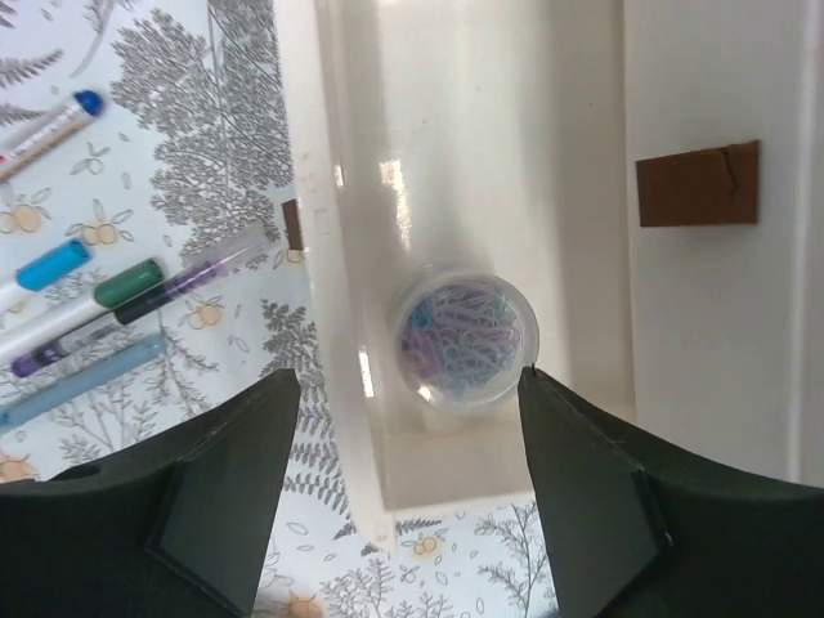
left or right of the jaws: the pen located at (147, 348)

In the photo, the pen located at (147, 348) is found to the left of the gripper.

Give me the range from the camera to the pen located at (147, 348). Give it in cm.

The pen located at (147, 348) has a depth from the camera of 24.8 centimeters.

